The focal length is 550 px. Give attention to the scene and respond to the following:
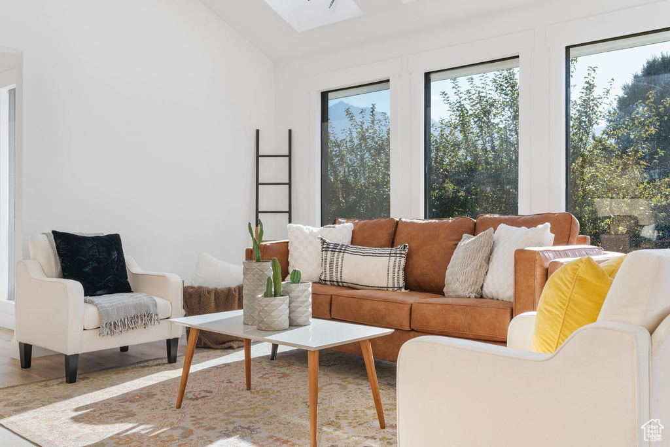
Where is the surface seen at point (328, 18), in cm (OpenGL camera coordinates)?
(-6, 183, -489)

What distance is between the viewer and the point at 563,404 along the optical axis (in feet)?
4.06

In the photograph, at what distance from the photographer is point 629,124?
3660 millimetres

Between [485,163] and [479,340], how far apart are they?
6.46 ft

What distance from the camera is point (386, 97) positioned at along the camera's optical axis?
4.95m

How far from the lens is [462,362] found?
141 cm

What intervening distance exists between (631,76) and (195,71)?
3.52m

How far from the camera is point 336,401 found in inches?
108

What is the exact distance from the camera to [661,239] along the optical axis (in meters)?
3.52

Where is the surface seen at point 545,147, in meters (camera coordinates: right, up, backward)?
(1.51, 0.55, -3.94)

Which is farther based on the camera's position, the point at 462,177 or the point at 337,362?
the point at 462,177

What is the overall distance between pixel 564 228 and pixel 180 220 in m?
3.16

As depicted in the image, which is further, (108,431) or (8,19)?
(8,19)

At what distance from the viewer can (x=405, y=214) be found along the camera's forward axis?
4.70 meters

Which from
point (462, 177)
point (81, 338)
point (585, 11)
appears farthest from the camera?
point (462, 177)

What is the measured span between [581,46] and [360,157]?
207cm

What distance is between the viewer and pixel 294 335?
88.4 inches

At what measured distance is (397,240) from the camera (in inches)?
150

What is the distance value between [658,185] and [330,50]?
3052 millimetres

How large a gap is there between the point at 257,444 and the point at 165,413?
1.96 feet

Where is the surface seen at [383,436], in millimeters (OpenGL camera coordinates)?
(201, -877, -2258)

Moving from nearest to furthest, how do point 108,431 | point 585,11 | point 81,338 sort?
point 108,431 → point 81,338 → point 585,11

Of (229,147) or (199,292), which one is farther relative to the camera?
(229,147)
